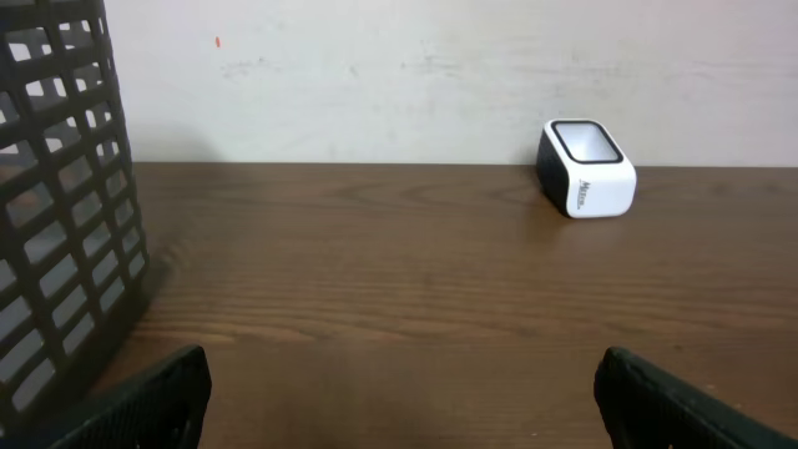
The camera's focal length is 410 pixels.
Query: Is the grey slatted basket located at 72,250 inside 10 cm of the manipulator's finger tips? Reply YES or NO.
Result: NO
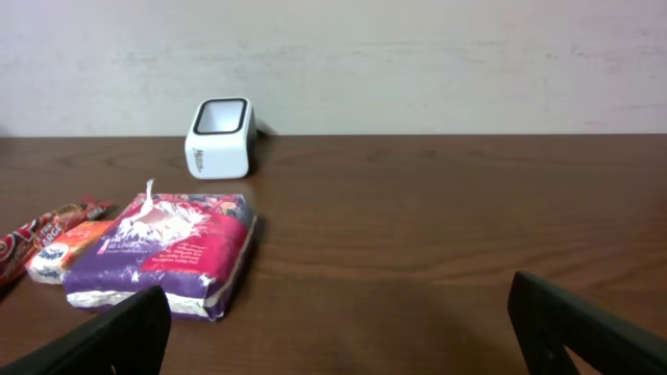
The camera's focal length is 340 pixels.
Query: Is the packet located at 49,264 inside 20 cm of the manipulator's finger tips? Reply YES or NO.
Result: NO
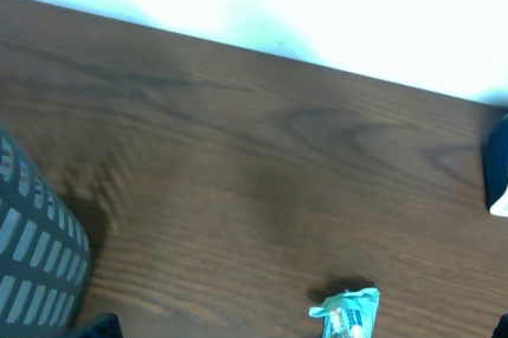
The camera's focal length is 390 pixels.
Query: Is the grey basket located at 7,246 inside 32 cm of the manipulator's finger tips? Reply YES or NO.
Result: YES
